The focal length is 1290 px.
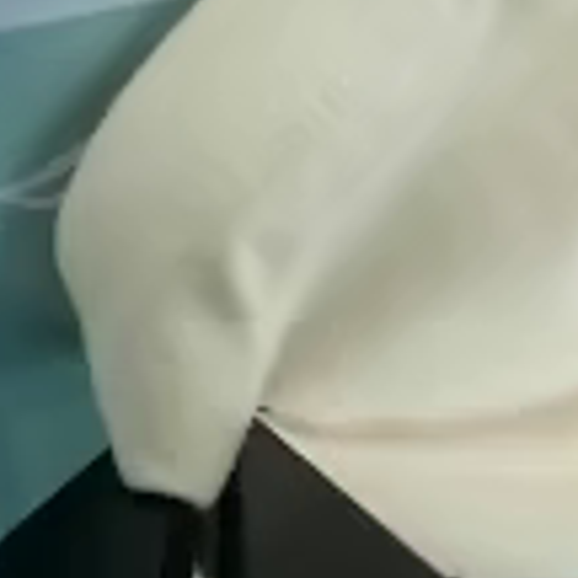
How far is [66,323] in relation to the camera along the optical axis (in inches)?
6.36

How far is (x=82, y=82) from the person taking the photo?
147mm

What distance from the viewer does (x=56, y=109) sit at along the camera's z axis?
14.6 cm

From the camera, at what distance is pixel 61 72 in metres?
0.14

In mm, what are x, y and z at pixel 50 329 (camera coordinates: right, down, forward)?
(-30, 5, 160)

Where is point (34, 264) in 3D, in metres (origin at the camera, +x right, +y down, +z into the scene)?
(-0.031, -0.003, 0.154)

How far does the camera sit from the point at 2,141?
144mm

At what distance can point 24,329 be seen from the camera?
15.8 cm

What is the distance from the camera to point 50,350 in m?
0.16

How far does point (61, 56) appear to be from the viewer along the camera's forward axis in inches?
5.65

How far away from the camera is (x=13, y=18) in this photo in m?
0.14

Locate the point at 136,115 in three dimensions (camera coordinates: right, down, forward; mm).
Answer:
(-18, -21, 151)
